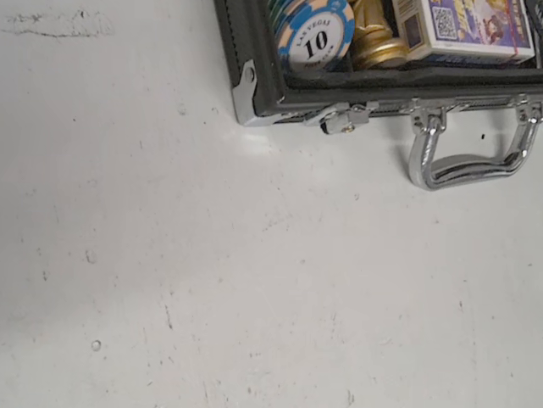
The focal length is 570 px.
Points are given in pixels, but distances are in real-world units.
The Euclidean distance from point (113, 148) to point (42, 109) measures 2.9 cm.
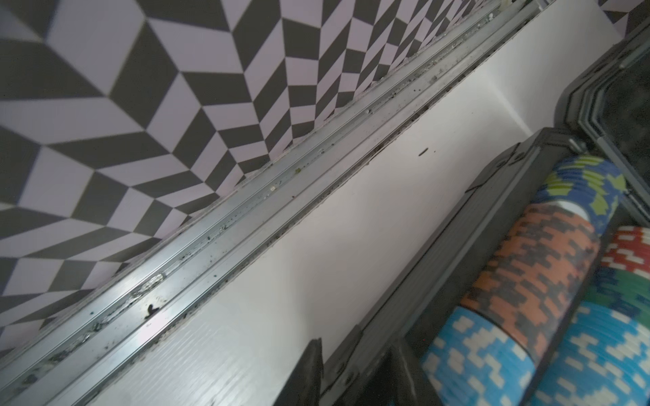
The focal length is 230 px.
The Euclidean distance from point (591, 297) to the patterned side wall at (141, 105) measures 23.4 cm.
